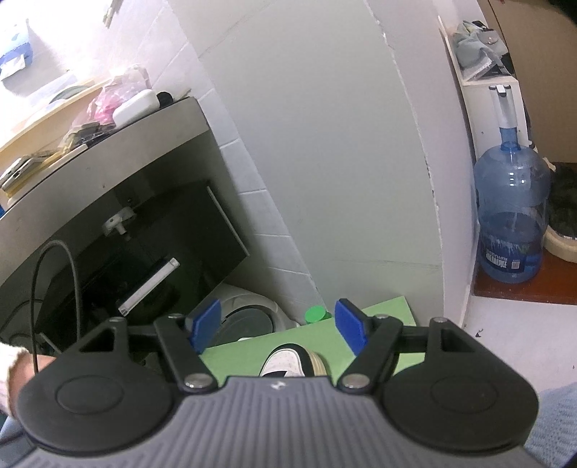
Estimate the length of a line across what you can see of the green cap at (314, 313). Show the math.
Real span: about 4.7 cm
Endpoints: (304, 317), (326, 310)
Apparent span = sqrt((326 - 304)^2 + (317 - 310)^2) = 23 px
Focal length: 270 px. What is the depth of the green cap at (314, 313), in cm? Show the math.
Depth = focal length * real span / apparent span = 270 * 4.7 / 23 = 55.2 cm
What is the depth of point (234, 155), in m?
0.47
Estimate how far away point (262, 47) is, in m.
0.28
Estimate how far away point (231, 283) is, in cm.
85.0
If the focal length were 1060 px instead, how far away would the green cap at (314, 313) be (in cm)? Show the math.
Depth = focal length * real span / apparent span = 1060 * 4.7 / 23 = 216.6 cm
